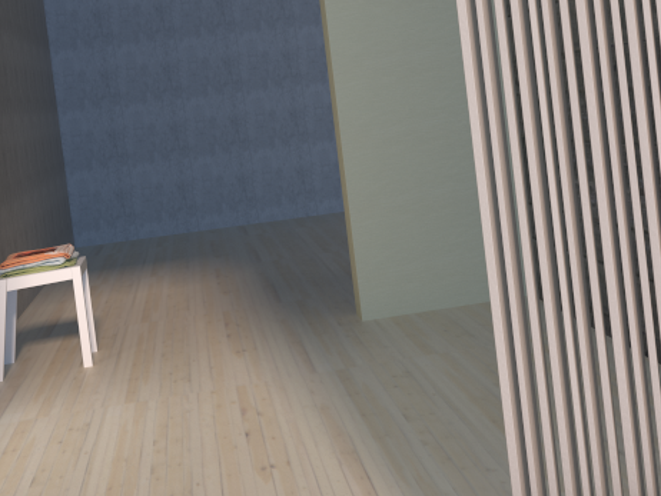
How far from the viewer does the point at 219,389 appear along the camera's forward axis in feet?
15.7

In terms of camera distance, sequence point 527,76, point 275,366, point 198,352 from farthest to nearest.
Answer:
point 198,352, point 275,366, point 527,76

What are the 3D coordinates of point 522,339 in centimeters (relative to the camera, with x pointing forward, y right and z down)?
(219, 33, 16)

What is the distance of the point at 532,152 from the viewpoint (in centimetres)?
214

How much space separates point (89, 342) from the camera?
5549 millimetres

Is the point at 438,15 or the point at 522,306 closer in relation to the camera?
the point at 522,306

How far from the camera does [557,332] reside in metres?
2.20

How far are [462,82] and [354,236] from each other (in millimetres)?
852

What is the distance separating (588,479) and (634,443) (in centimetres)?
10

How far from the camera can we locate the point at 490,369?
4.50 m

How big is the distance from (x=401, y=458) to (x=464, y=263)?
2274 millimetres

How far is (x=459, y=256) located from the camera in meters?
5.77

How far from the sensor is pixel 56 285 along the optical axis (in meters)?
8.47

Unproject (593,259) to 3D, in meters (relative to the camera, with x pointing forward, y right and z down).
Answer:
(2.17, 0.45, 0.02)

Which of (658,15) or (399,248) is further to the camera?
(399,248)

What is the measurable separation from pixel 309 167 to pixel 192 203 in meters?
1.02

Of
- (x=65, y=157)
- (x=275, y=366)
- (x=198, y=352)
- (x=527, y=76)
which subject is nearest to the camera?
(x=527, y=76)

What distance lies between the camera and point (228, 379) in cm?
493

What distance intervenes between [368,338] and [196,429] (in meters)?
1.27

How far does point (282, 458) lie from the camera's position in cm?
378

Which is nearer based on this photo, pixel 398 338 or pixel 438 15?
pixel 398 338

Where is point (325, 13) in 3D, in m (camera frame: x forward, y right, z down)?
(5.61, -0.02, -1.04)

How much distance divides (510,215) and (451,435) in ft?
5.55
